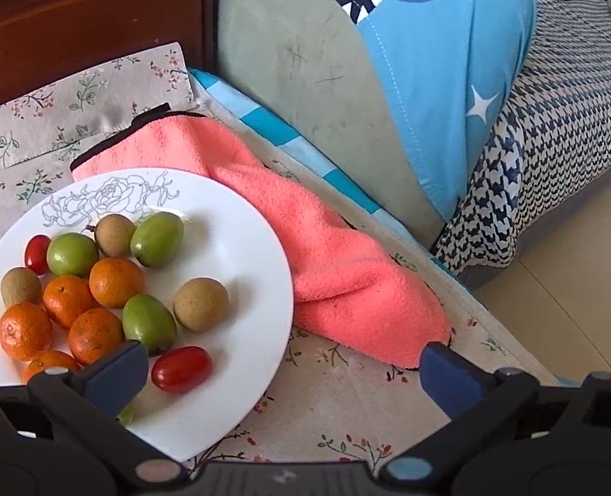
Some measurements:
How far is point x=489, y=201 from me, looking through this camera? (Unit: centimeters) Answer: About 36.6 cm from the camera.
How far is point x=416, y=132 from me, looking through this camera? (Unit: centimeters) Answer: About 26.8 cm from the camera.
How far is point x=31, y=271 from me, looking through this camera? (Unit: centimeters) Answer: About 21.6 cm from the camera.
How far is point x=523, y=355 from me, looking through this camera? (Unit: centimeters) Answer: About 25.2 cm from the camera.
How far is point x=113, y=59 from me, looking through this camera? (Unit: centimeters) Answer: About 36.9 cm from the camera.
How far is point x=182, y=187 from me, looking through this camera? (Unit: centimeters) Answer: About 27.5 cm from the camera.
